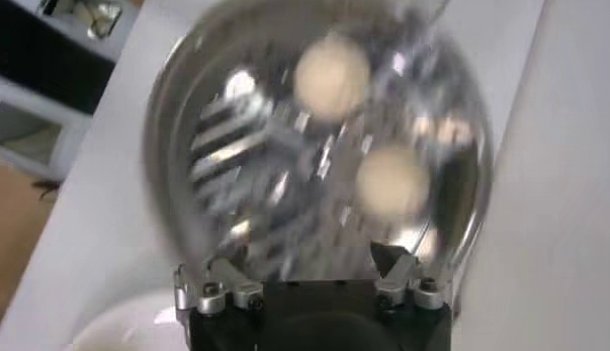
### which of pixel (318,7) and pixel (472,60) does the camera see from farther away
pixel (472,60)

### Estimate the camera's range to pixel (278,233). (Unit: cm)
about 34 cm

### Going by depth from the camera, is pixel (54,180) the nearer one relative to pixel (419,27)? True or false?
false

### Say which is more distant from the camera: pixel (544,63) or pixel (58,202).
pixel (544,63)

